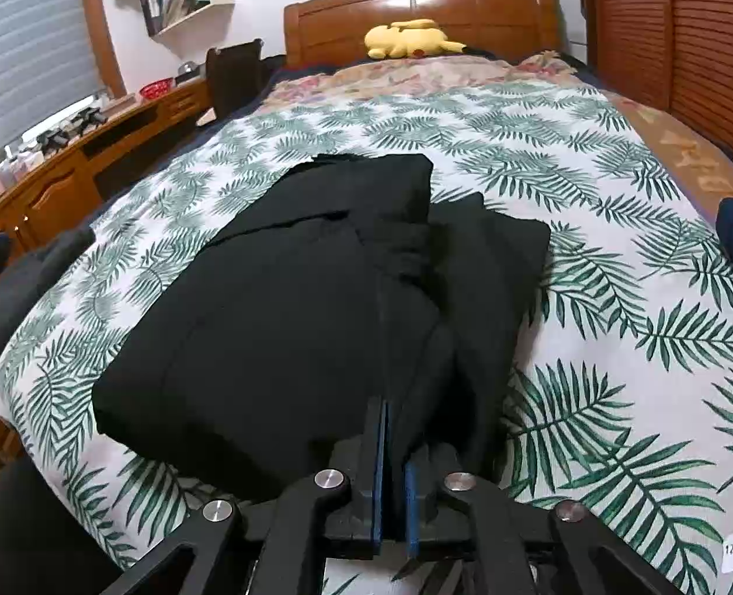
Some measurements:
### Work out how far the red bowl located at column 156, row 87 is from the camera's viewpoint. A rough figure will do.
approximately 153 cm

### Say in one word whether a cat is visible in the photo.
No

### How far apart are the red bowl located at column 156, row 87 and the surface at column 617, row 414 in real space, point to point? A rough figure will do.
approximately 230 cm

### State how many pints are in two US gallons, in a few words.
16 pints

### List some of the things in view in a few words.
Black garment, gripper, bed, yellow plush toy, red bowl, wooden desk, chair

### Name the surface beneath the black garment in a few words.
A bed with a leaf-print cover

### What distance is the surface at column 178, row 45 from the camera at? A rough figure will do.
approximately 171 cm

